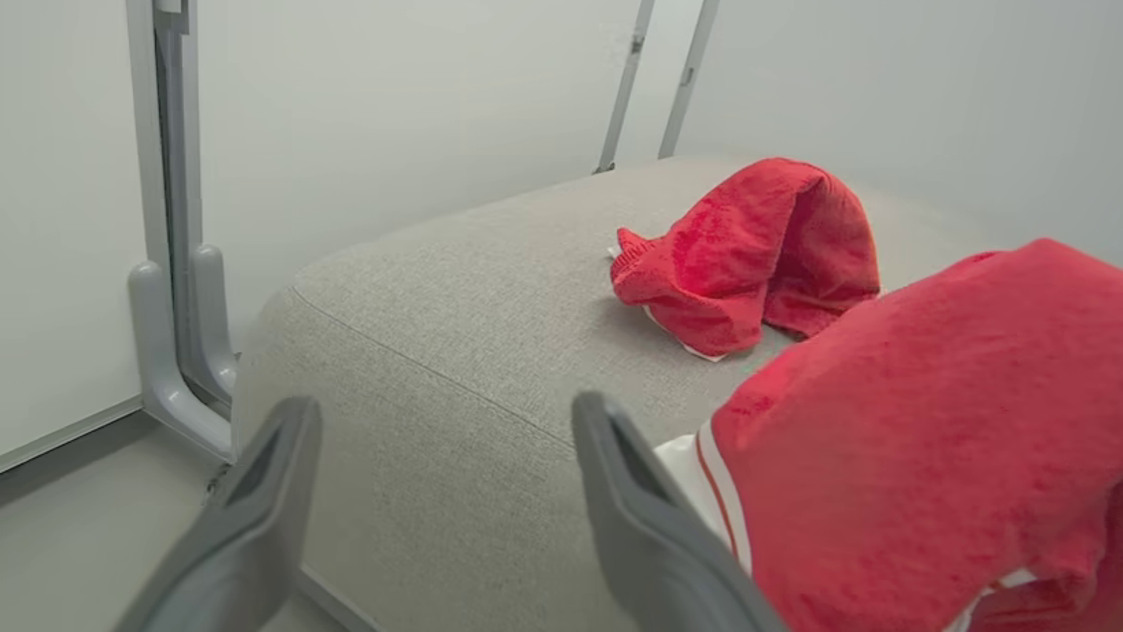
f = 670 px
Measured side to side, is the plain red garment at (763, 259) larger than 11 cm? yes
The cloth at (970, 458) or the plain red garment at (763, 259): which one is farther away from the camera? the plain red garment
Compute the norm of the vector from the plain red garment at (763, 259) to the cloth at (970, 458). about 25.1 cm
